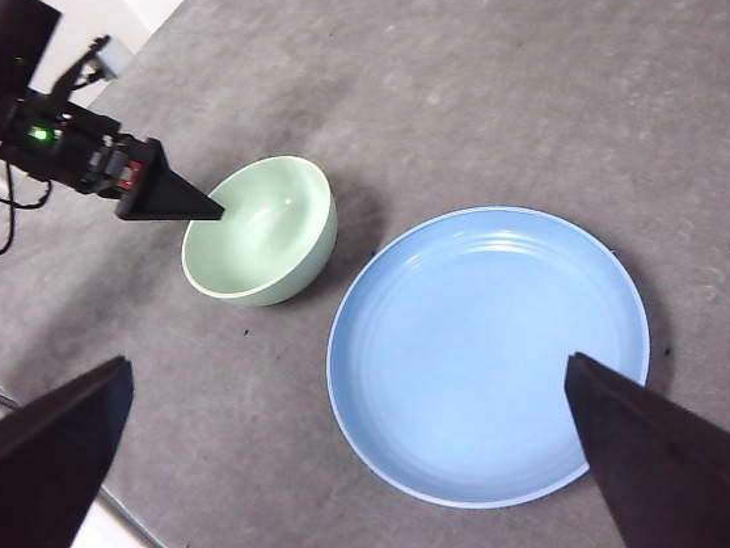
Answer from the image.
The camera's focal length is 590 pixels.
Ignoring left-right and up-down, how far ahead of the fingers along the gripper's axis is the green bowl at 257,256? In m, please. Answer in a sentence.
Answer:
To be level with the green bowl at 257,256, the gripper must still advance 0.360 metres.
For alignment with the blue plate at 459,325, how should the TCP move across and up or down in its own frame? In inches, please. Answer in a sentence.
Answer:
In the tool frame, pointing the fingers straight at the blue plate at 459,325 calls for a shift of 2.9 inches to the right and 5.2 inches down.
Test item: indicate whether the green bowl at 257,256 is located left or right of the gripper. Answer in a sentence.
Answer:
From the hand's current position, the green bowl at 257,256 is to the left.
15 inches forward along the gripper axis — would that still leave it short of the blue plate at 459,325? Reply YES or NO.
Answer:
NO.
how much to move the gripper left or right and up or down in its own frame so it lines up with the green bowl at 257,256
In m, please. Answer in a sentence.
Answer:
The alignment correction needed for the green bowl at 257,256 in gripper coordinates is 0.078 metres to the left and 0.131 metres down.
